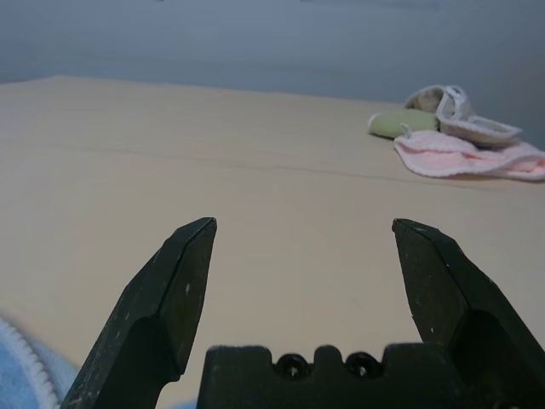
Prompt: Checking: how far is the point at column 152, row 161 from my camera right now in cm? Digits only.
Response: 44.4

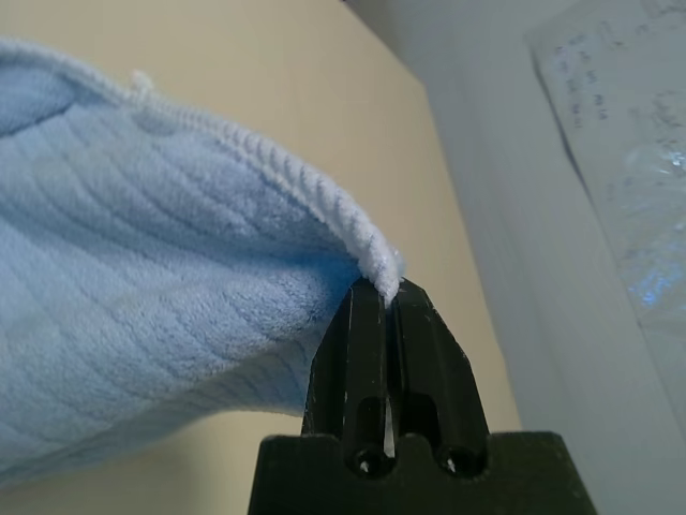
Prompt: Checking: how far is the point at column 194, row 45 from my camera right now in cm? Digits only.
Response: 40.1

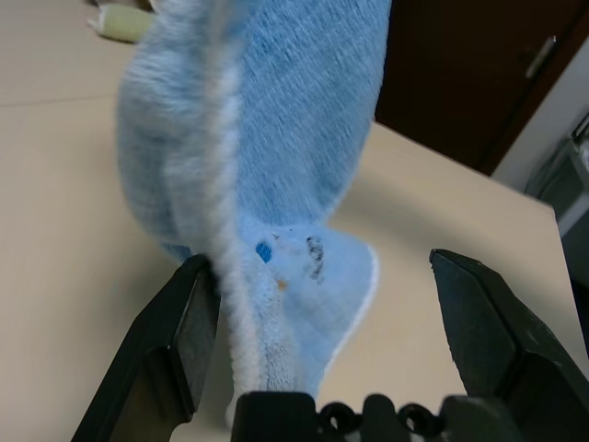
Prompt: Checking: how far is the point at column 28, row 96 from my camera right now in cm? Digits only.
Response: 37.8

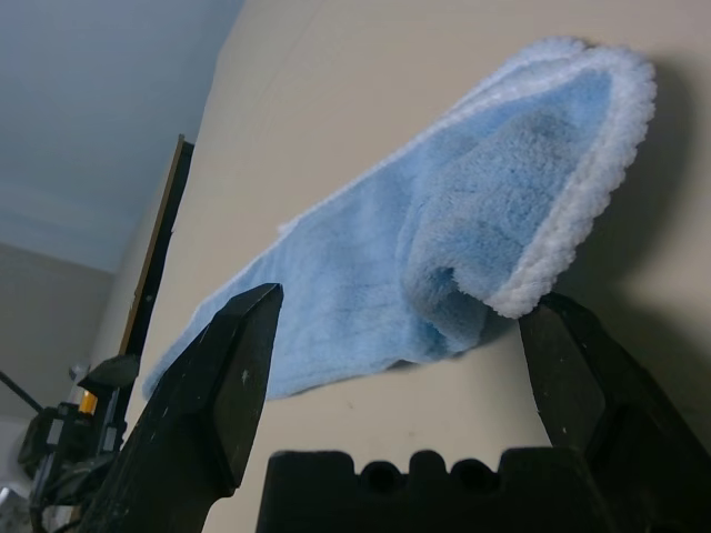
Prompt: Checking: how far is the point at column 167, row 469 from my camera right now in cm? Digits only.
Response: 6.8

